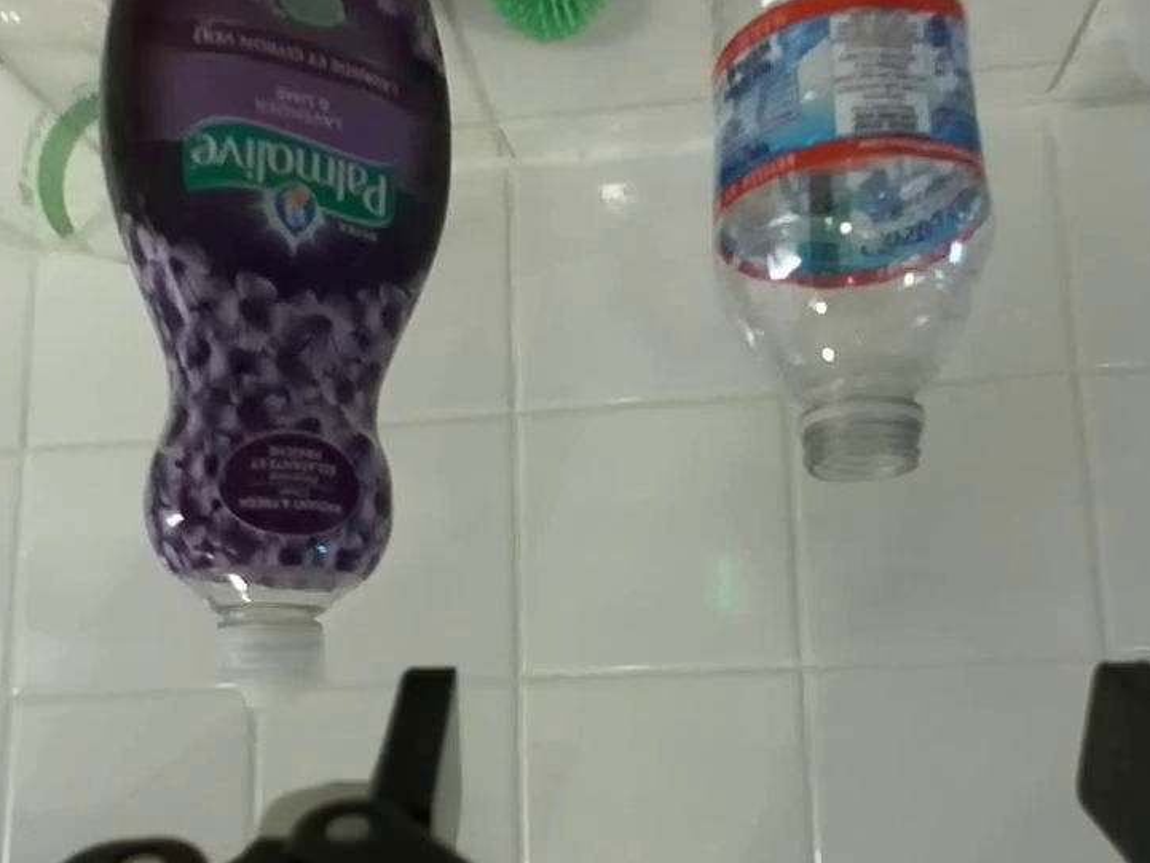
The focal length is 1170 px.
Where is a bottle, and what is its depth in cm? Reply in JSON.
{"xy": [855, 209], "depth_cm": 24.2}
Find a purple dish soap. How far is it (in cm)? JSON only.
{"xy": [273, 78], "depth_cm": 31.7}
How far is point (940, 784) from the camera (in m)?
0.425
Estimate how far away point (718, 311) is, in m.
0.464
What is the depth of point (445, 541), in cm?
47.3
